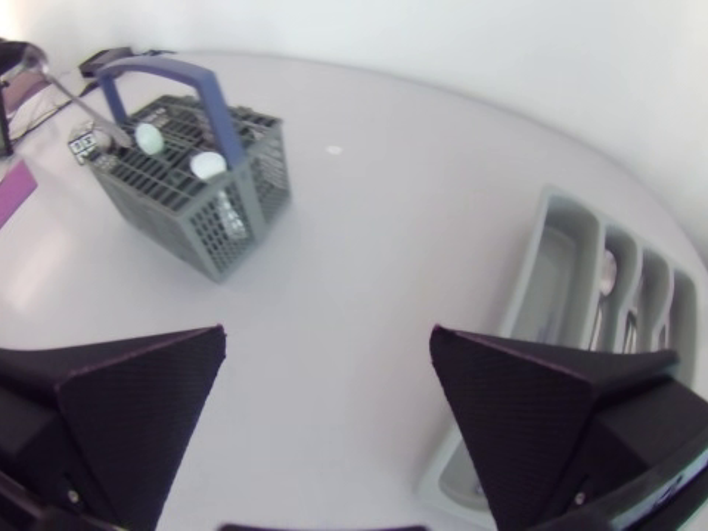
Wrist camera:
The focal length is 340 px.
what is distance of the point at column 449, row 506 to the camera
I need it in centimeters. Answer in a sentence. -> The point at column 449, row 506 sits 20.2 centimeters from the camera.
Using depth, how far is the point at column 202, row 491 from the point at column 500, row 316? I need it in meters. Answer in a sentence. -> The direct distance between the point at column 202, row 491 and the point at column 500, row 316 works out to 0.333 meters.
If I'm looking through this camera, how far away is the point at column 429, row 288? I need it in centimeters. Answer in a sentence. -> The depth of the point at column 429, row 288 is 34.0 centimeters.
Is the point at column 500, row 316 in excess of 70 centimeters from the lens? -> no
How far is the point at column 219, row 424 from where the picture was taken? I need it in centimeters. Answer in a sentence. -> In this image, the depth of the point at column 219, row 424 is roughly 26.3 centimeters.
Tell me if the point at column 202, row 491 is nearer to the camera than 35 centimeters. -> yes
